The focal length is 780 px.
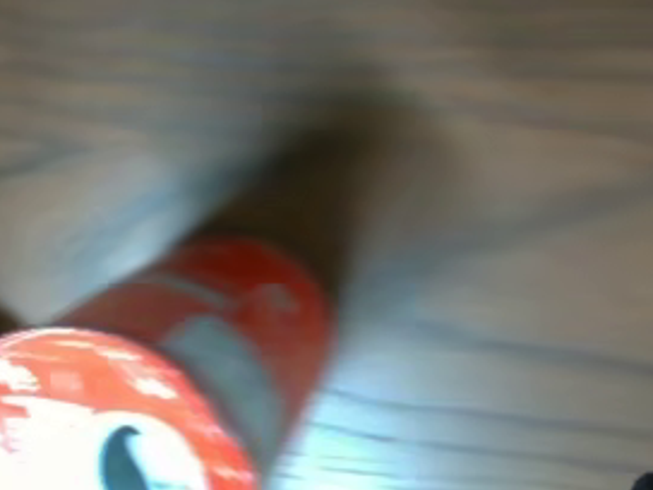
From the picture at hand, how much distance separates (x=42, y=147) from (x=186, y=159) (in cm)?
4.9

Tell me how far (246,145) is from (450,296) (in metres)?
0.075

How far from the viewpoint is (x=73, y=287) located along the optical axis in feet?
0.824

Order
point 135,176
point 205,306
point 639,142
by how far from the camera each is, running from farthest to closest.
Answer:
point 135,176
point 639,142
point 205,306

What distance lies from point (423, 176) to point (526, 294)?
0.045 metres

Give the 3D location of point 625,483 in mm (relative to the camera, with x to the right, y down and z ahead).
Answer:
(86, 69, 234)

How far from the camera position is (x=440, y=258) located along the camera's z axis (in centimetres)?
23.0

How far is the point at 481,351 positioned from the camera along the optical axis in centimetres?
23.3

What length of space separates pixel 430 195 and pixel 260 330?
0.228ft

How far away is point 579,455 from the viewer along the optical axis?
0.768 feet

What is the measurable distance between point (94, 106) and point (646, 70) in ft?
0.517

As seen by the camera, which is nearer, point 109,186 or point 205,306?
point 205,306

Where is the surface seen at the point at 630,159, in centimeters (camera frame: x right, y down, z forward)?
(8.0, -2.3, 21.6)

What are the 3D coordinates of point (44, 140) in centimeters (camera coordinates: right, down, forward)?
(-9.1, -3.4, 24.3)

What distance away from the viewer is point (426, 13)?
21.7 centimetres

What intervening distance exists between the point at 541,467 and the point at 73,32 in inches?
7.60

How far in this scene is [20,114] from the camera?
0.242m

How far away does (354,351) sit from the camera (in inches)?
9.43

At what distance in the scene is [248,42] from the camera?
0.226 m

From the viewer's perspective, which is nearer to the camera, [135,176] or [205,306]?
[205,306]

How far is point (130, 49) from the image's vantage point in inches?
9.15

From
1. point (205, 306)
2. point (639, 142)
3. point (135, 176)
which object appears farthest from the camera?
point (135, 176)

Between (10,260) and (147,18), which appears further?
(10,260)
